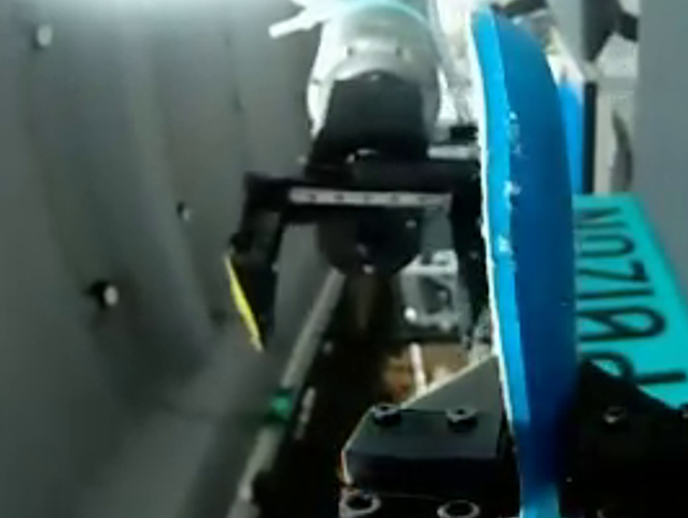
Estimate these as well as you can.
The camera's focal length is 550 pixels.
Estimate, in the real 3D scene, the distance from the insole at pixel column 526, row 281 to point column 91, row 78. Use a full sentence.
Between the insole at pixel column 526, row 281 and point column 91, row 78, the distance is 11.4ft.

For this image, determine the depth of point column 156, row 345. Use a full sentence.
The camera sees point column 156, row 345 at a depth of 12.2ft.

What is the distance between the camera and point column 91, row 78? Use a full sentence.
Along the camera's viewing axis, point column 91, row 78 is 9.8ft out.

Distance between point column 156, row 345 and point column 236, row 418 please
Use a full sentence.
The real-world distance between point column 156, row 345 and point column 236, row 418 is approximately 3.1ft.

